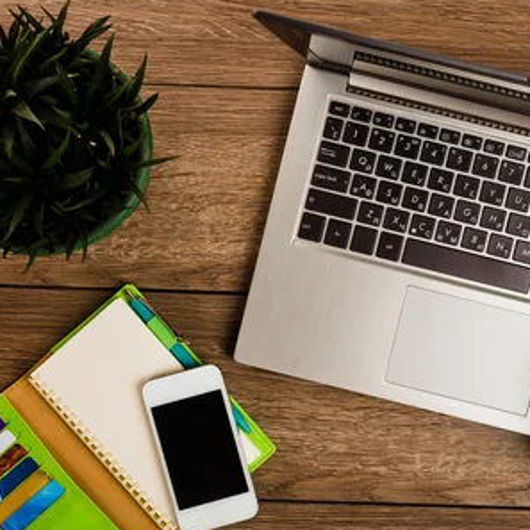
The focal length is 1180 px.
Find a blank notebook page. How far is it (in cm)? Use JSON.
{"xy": [113, 400], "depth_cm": 85.0}
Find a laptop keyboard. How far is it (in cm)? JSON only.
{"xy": [500, 211], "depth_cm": 82.2}
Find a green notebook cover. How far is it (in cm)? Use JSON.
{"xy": [70, 521], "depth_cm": 84.7}
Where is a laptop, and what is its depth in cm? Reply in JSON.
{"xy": [477, 225], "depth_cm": 82.2}
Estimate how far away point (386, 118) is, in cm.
82.2
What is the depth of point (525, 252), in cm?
82.0
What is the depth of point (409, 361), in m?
0.834
